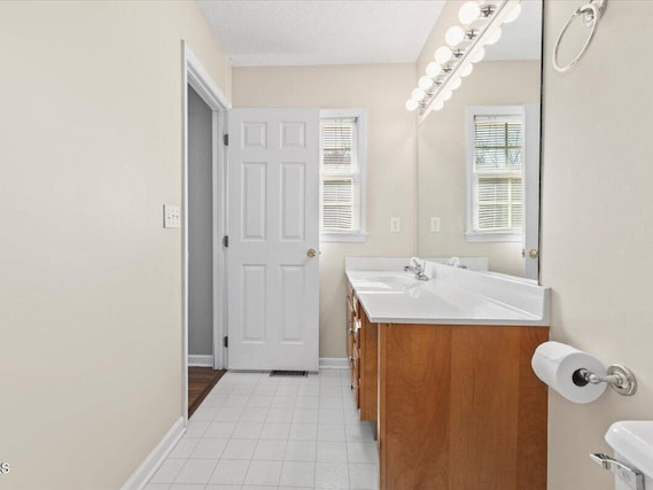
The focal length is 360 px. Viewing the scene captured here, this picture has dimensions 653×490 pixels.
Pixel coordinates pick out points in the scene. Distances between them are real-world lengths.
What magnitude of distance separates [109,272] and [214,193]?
171cm

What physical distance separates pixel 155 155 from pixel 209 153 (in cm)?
136

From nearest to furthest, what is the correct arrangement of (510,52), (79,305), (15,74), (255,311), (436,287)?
(15,74) < (79,305) < (510,52) < (436,287) < (255,311)

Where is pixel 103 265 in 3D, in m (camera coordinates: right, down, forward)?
(-0.78, 0.07, 1.25)

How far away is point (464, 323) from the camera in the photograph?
1.30 meters

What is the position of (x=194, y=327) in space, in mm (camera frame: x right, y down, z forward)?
(-1122, 702, 3047)

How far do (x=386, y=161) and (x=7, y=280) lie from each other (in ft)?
8.55

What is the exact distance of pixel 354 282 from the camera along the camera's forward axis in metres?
2.28

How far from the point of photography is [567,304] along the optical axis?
120cm

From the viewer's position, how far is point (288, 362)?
113 inches

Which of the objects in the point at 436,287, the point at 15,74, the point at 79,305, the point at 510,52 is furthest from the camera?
the point at 436,287

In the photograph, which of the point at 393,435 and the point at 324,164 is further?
the point at 324,164

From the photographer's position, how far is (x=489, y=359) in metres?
1.30

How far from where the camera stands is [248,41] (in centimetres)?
266

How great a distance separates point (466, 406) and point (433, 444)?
7.0 inches

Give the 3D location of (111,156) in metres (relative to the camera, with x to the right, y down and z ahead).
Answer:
(-0.79, -0.32, 1.30)

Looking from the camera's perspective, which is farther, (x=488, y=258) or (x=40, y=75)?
(x=488, y=258)

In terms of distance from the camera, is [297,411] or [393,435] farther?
[297,411]

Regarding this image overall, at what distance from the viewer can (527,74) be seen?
4.61 ft

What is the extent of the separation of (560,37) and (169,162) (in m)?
1.70

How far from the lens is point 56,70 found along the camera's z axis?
1.02 metres

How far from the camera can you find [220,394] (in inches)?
97.9

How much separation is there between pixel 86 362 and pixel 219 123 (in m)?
2.21
